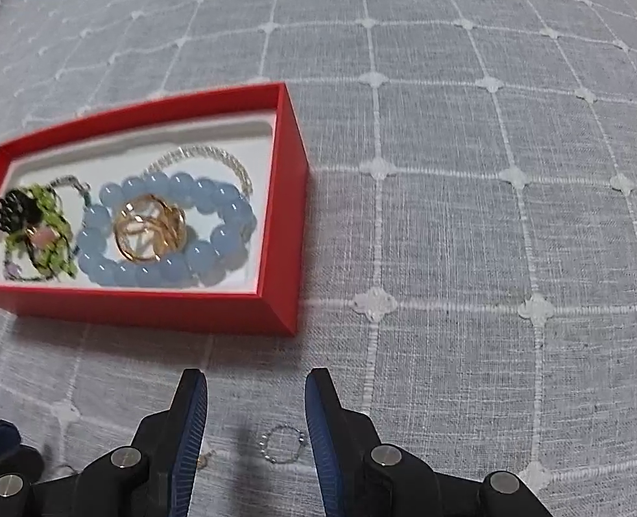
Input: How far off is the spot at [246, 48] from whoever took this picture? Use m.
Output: Roughly 0.256 metres.
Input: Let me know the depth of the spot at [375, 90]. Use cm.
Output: Roughly 22.0 centimetres.
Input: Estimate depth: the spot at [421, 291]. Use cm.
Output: Roughly 16.4 centimetres.
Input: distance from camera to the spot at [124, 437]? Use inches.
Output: Roughly 6.0 inches.
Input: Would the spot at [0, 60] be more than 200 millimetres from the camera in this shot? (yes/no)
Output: Yes.
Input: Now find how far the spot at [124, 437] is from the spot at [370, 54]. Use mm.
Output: Roughly 263 millimetres.
